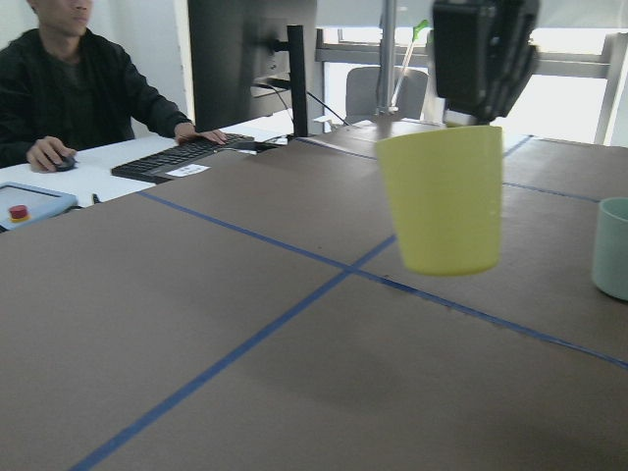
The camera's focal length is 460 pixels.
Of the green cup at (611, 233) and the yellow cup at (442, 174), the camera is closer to the yellow cup.
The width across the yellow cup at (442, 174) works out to 7.0 cm.
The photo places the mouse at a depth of 97.4 cm.
